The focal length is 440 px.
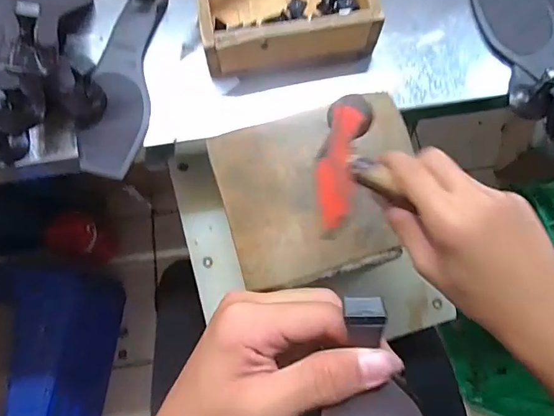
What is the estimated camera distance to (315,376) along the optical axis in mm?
204

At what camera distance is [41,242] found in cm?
89.1

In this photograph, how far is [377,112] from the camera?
1.394 ft

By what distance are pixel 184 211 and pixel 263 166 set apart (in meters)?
0.181

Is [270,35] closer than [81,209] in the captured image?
Yes

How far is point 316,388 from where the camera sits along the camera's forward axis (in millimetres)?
202

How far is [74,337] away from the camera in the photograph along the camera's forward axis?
3.085 feet

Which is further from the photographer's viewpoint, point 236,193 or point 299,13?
point 299,13

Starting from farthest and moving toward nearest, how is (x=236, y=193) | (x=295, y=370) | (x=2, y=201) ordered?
(x=2, y=201), (x=236, y=193), (x=295, y=370)

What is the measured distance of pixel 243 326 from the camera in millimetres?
218

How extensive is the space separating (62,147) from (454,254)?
38.3 centimetres

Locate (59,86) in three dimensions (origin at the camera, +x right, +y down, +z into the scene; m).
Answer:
(-0.213, -0.119, 0.420)

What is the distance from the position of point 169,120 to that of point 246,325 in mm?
309

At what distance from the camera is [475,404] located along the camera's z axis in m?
1.147

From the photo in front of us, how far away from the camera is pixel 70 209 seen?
0.974m

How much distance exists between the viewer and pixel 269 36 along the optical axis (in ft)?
1.389

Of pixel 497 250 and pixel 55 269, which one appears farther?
pixel 55 269

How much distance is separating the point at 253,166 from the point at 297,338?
0.696 ft

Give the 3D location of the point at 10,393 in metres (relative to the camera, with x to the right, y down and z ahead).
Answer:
(-0.489, 0.337, 0.836)

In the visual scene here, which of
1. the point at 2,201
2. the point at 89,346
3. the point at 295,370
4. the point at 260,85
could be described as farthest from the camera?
the point at 89,346

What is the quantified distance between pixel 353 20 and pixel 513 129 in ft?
3.303

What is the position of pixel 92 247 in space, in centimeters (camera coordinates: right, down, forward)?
(-43.1, 9.1, 103.5)

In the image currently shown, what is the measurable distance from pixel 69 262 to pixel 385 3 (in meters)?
0.808
